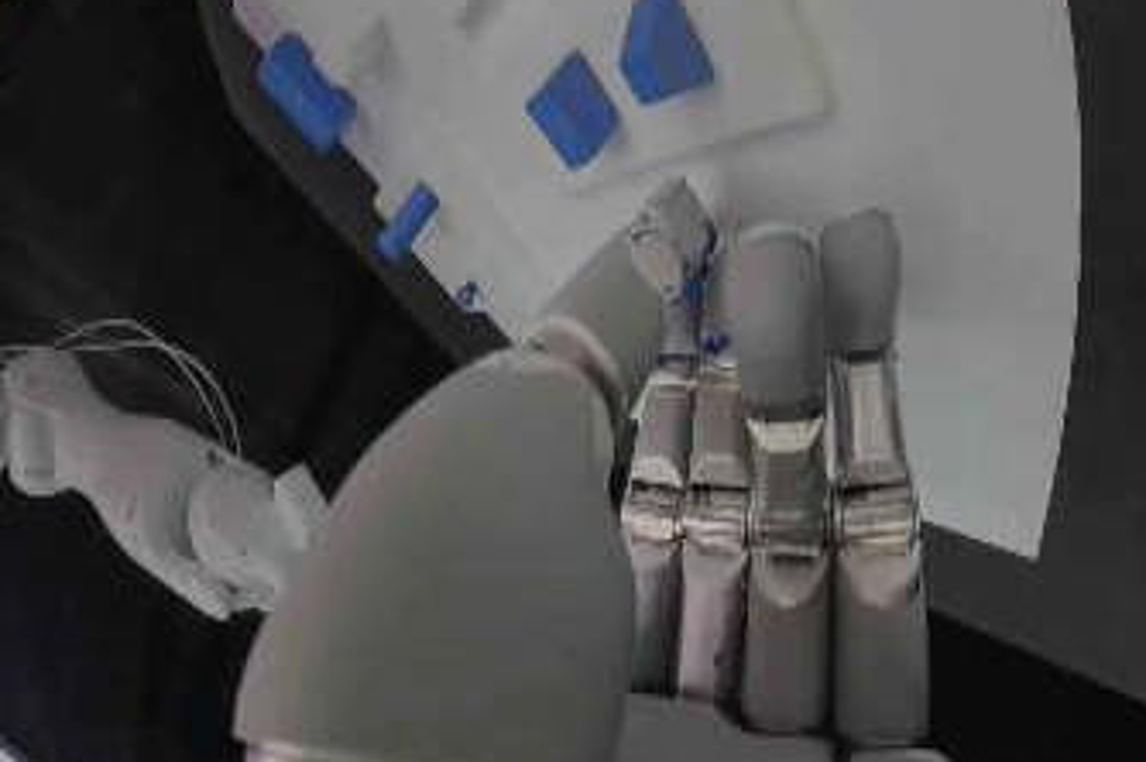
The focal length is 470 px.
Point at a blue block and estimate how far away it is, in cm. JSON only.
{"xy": [663, 56], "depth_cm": 8.2}
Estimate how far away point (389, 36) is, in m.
0.17
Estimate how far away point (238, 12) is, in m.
0.23
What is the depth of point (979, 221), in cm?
8.0
